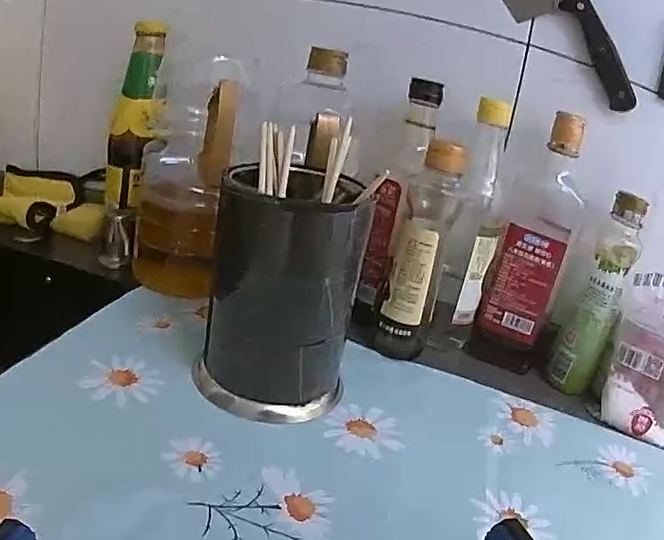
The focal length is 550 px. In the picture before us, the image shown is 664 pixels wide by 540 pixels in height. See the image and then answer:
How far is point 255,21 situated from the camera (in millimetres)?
559

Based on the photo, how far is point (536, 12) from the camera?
0.473 m

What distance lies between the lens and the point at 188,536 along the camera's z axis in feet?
0.890

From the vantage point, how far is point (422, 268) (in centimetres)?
47.5

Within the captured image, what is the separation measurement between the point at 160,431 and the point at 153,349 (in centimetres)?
10.5

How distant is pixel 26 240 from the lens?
0.594 meters

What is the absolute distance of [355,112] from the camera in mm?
562

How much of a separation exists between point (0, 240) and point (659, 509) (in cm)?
74.8

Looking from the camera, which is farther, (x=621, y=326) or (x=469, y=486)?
(x=621, y=326)

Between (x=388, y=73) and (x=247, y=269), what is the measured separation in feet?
0.972

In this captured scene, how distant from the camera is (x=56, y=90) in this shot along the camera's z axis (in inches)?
25.85

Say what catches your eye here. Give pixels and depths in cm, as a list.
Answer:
- dark cylindrical utensil holder [282, 307]: 35.8 cm

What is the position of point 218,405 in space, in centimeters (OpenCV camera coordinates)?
(-8.2, 9.7, 38.7)

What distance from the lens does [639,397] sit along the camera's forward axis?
457 mm

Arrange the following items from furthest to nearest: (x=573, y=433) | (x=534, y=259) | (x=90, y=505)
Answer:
(x=534, y=259), (x=573, y=433), (x=90, y=505)

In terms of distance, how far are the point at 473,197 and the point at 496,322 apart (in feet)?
0.406

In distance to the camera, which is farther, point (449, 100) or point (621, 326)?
point (449, 100)

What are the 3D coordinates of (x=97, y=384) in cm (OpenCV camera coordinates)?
(-17.4, 8.2, 37.8)
